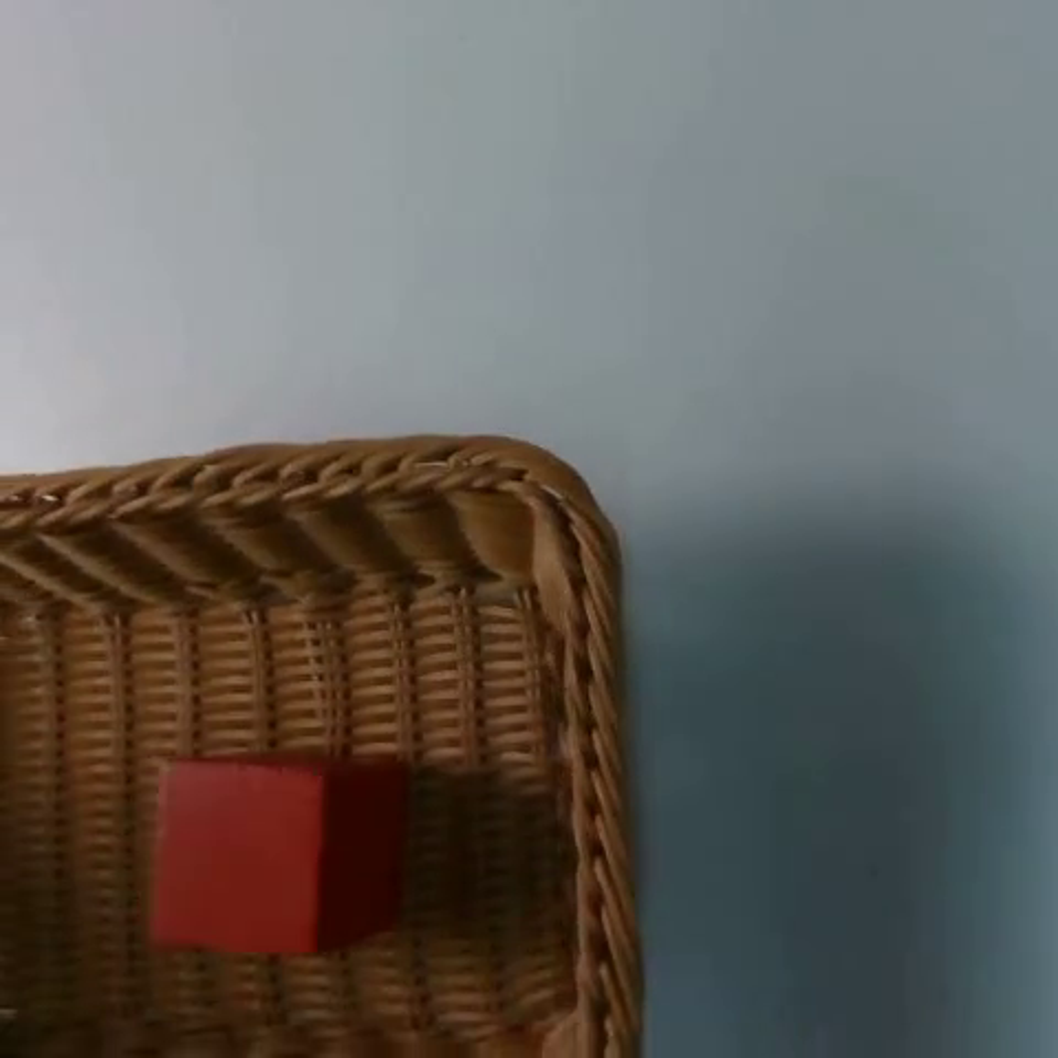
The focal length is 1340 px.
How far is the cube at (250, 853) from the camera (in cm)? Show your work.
Physical size: about 7.3 cm
Edge pixels: (155, 848), (402, 862)
Size in pixels = sqrt((402 - 155)^2 + (862 - 848)^2) = 247 px
Distance from the camera = focal length * physical size / size in pixels = 1340 * 7.3 / 247 = 39.6 cm
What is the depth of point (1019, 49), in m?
0.440
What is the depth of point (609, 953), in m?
0.332
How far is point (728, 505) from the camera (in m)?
0.443
